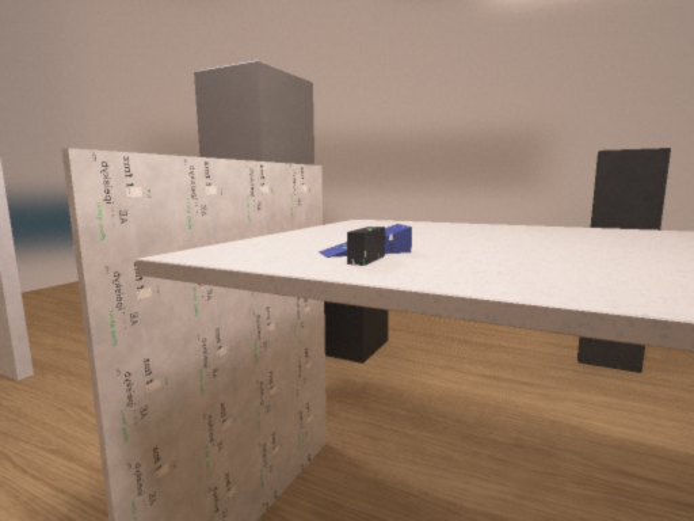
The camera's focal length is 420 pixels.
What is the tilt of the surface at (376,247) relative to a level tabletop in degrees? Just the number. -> 90
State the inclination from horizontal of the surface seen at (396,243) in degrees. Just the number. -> 90
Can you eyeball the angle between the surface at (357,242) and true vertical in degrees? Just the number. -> 0
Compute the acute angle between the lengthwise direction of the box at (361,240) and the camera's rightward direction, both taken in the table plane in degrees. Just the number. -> 65
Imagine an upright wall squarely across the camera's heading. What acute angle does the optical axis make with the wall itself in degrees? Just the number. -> 80
